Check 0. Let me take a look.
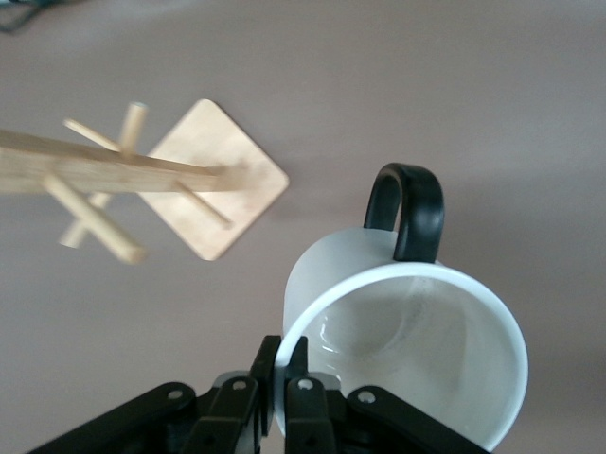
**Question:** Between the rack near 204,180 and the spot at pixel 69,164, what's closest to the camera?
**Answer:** The spot at pixel 69,164.

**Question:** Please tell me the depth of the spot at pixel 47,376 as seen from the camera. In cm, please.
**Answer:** About 55.2 cm.

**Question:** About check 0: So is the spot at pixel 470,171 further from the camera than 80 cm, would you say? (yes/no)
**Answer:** No.

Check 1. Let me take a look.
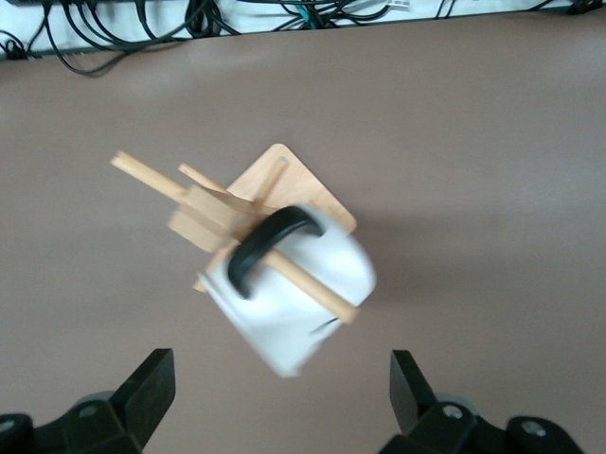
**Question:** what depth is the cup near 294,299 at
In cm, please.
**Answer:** About 22.8 cm.

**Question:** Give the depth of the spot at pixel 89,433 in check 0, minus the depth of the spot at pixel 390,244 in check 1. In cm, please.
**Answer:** -41.9 cm.

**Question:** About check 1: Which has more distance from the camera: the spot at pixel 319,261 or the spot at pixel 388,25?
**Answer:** The spot at pixel 388,25.

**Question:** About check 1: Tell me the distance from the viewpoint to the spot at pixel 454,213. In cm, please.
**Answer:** About 50.8 cm.

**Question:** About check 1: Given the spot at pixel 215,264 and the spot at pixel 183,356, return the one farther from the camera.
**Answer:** The spot at pixel 183,356.

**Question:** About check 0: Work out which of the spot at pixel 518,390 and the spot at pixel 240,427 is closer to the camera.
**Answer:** The spot at pixel 240,427.

